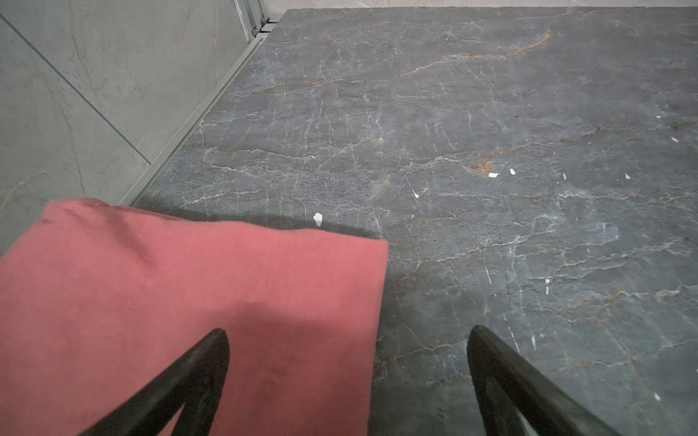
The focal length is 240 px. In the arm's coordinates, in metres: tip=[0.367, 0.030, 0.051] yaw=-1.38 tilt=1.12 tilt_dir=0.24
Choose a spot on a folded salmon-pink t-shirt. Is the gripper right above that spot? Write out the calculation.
Folded salmon-pink t-shirt: at (170, 294)
Where the gripper would land: (351, 356)
Gap right in the picture ≈ -0.096 m
Gap up in the picture ≈ 0.029 m
Picture right, in the arm's axes = (cos(yaw), sin(yaw)) = (cos(-1.38), sin(-1.38)) = (0.190, -0.982)
Picture up, in the arm's axes = (-sin(yaw), cos(yaw)) = (0.982, 0.190)
Move = gap right × picture right + gap up × picture up = -0.096 × (0.190, -0.982) + 0.029 × (0.982, 0.190) = (0.010, 0.100) m
New position = tip + move = (0.367, 0.030) + (0.010, 0.100) = (0.377, 0.130) m
Length of the move = √(0.010² + 0.100²) = 0.100 m
Lined up (within 0.02 m)? 0.100 ≥ 0.02, so no
